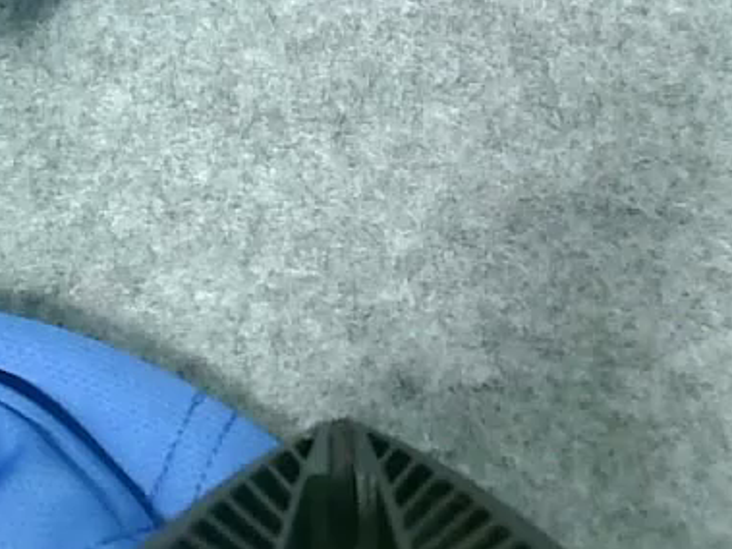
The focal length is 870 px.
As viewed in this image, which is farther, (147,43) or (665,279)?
(147,43)

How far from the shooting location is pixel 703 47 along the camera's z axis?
0.180m

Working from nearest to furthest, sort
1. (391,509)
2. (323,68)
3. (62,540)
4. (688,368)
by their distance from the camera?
(391,509)
(62,540)
(688,368)
(323,68)

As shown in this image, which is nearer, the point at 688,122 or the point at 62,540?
the point at 62,540

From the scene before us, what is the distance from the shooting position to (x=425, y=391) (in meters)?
0.160

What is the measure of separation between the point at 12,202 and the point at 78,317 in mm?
28

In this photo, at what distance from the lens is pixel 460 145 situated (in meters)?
0.175

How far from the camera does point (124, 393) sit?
14.4 centimetres

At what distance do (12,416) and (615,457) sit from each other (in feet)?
0.338

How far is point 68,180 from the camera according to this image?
176 mm

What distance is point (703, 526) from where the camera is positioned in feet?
0.493

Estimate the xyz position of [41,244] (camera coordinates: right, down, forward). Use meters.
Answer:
(-0.063, -0.006, 0.172)

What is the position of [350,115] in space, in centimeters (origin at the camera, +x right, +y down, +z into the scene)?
(-0.3, -3.2, 17.8)

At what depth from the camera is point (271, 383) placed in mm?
162

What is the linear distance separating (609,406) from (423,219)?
0.050m

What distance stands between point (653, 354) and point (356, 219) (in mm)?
62

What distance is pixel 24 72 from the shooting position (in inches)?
7.24

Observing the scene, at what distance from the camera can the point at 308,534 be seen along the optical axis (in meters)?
0.116

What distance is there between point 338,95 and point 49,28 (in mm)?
63

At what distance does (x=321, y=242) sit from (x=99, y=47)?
0.064 meters

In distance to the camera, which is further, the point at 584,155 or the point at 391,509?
the point at 584,155

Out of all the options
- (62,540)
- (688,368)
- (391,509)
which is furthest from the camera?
(688,368)

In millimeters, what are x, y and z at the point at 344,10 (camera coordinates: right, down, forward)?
(-4, -55, 186)
